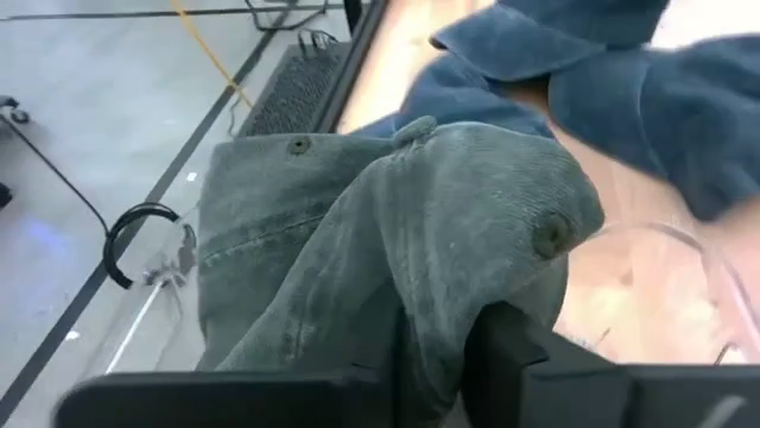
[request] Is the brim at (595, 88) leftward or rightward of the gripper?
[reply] right
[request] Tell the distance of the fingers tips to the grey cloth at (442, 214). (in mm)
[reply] 29mm
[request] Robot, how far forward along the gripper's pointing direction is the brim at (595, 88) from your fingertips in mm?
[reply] 260mm
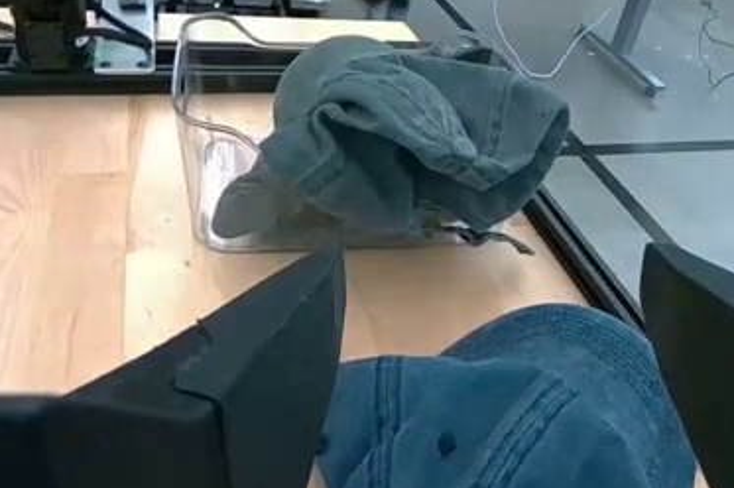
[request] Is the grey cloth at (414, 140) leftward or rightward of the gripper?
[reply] left
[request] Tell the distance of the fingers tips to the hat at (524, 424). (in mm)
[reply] 205mm
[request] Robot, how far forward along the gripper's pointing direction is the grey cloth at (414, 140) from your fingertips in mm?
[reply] 261mm
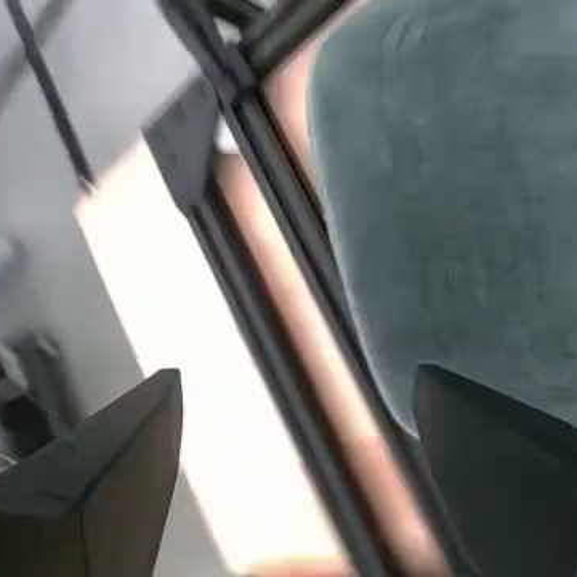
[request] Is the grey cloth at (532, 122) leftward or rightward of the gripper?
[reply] right
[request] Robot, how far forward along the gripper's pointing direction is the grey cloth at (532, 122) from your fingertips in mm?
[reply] 48mm
